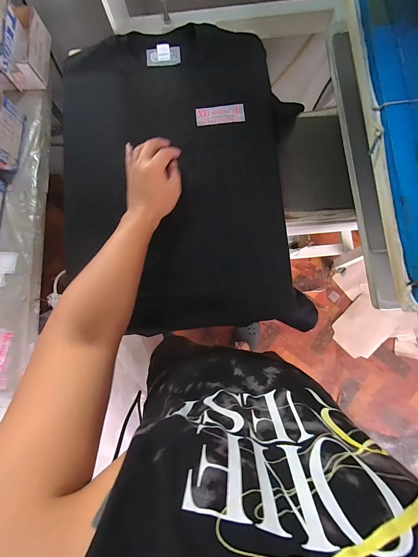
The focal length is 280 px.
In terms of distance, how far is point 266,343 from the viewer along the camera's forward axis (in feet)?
4.166

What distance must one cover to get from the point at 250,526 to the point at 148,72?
0.718 meters

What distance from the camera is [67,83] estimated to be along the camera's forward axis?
1.771ft

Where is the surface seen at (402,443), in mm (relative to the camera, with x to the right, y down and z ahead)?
(855, 729, 1225)

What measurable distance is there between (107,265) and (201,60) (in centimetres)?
49.0

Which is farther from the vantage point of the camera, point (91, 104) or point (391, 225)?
point (91, 104)

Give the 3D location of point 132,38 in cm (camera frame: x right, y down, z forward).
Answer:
(-15.7, -49.6, 57.4)

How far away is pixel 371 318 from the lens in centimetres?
124.8

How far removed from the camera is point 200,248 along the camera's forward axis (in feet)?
1.696

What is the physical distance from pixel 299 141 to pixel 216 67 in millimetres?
231

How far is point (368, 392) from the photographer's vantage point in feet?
4.154

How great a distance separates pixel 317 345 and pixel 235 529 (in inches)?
48.59

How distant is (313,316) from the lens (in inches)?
20.61

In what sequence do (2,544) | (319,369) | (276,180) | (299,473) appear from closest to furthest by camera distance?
(2,544) → (299,473) → (276,180) → (319,369)

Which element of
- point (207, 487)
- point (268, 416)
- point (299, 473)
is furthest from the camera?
point (268, 416)

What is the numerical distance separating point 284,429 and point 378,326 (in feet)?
3.934

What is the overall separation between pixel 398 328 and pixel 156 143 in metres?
1.306

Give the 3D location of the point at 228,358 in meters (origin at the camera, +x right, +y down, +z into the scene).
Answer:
(0.032, 0.129, 0.443)

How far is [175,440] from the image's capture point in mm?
221

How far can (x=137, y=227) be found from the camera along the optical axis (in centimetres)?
42.3

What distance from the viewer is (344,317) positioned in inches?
50.29

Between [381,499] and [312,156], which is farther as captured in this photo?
[312,156]

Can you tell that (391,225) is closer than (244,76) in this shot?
Yes
